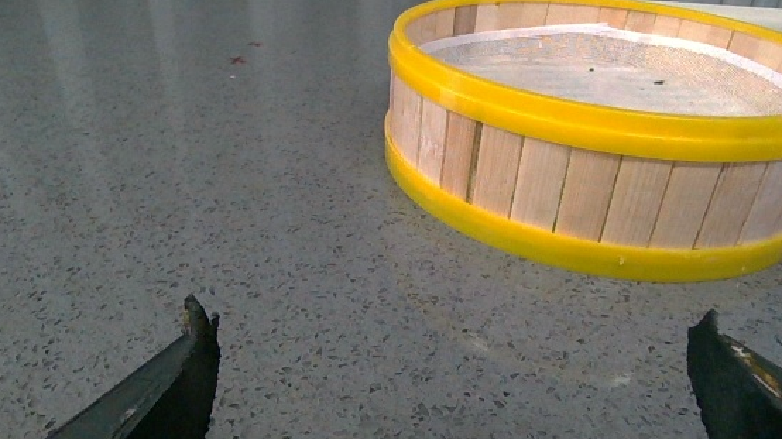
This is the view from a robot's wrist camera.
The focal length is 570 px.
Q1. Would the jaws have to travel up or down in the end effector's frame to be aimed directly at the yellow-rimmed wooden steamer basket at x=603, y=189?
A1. Down.

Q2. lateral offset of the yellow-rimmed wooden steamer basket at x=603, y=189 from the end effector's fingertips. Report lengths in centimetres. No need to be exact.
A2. Right by 7 centimetres.

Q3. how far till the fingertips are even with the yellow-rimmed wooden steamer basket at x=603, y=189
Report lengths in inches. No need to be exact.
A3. 4 inches.

